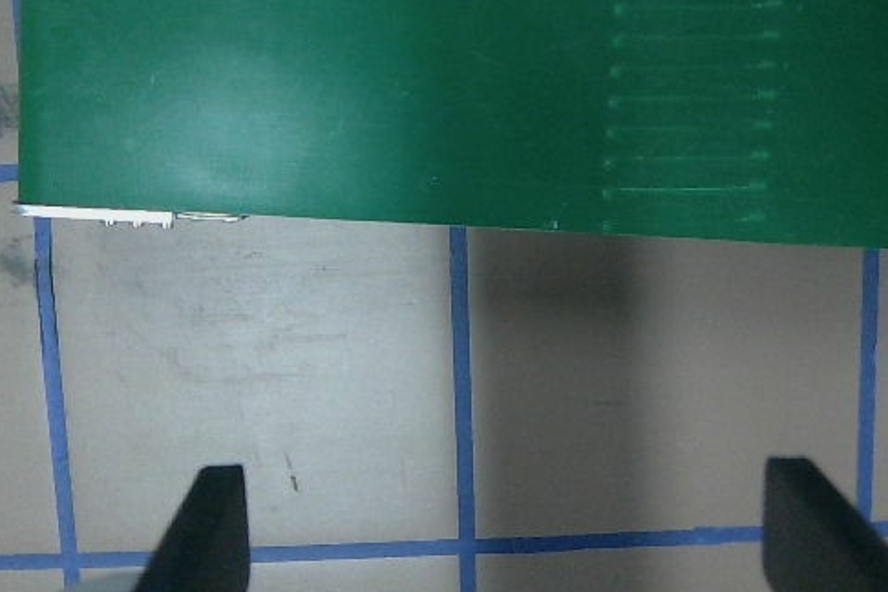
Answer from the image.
Query: For alignment with the green belt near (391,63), would you move the gripper left or right?
Result: Left.
Query: Tell me the distance between the camera and the green belt.
Result: 415 mm.
Query: up or down in the cam view to aim at the green belt
Result: Up.
